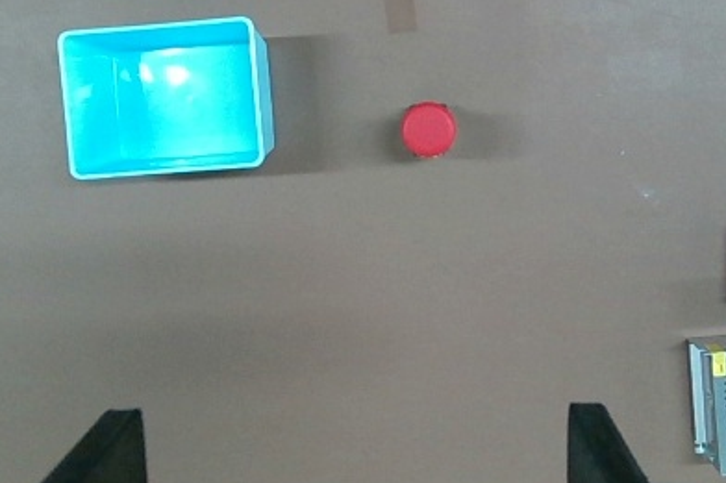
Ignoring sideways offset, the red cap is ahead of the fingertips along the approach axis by 35.0 cm.
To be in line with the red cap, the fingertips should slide 2.7 cm to the right.
